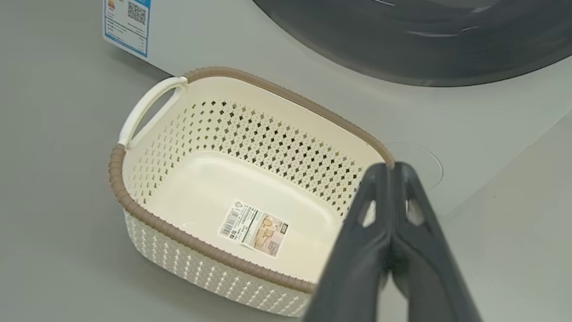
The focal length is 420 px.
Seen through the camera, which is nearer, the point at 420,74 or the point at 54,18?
the point at 420,74

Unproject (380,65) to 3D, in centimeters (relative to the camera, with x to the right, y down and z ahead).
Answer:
(10.4, -10.7, 45.5)

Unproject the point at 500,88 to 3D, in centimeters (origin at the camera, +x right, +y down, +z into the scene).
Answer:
(25.2, -8.4, 45.0)

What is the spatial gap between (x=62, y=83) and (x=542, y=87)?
63.7 cm

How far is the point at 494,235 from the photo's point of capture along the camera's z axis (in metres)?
0.700

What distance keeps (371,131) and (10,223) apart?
426mm

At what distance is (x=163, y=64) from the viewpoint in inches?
25.97

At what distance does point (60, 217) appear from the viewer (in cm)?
54.4

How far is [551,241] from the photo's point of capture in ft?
2.405

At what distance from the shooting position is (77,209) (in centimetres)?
55.4

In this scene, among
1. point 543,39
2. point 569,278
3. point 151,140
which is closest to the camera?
point 543,39

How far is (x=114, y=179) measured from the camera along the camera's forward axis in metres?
0.423

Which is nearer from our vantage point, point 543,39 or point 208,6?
point 543,39

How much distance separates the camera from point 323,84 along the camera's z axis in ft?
1.839

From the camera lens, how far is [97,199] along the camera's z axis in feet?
1.857

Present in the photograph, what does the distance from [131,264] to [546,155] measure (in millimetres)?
868

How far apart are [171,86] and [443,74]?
0.300 meters

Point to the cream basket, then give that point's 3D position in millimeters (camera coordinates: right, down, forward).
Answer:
(140, 227), at (-130, 60, 435)
